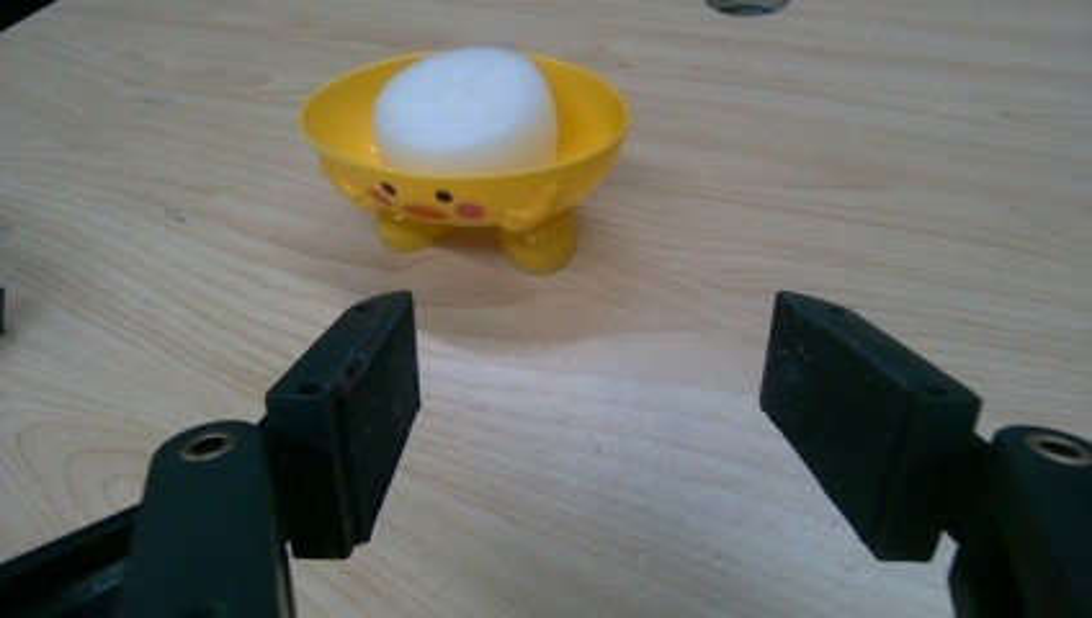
**Distance of the white soap bar from the lens? A rough figure will do.**
About 19 cm.

**What does the white soap bar measure across? A rough figure will do.**
About 6 cm.

**So how far is the yellow dish at pixel [470, 194] from the white soap bar at pixel [467, 109]? A rough figure will do.**
About 3 cm.

